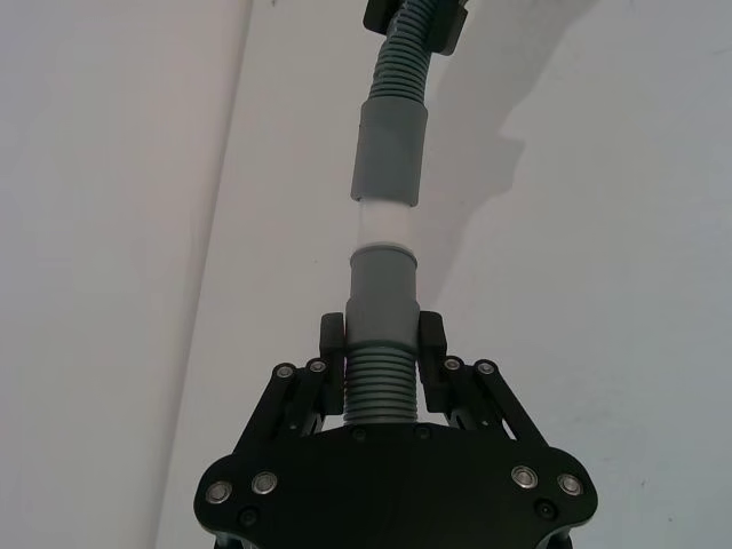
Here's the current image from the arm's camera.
Which is further into the scene, the white spigot at (x=383, y=229) or the spot at pixel (x=668, y=336)? -> the spot at pixel (x=668, y=336)
distance camera the spot at pixel (x=495, y=310) -> around 22.4cm
Measure the straight-line distance from the spot at pixel (x=544, y=53) to the white spigot at (x=383, y=229). -> around 19.3cm
How far off is the spot at pixel (x=343, y=56) from the spot at pixel (x=90, y=440)? -> around 33.0cm
Could you figure out which of the spot at pixel (x=544, y=53) and the spot at pixel (x=119, y=196) is farther away? -> the spot at pixel (x=119, y=196)
Give me the depth of the spot at pixel (x=343, y=56). -> around 34.5cm
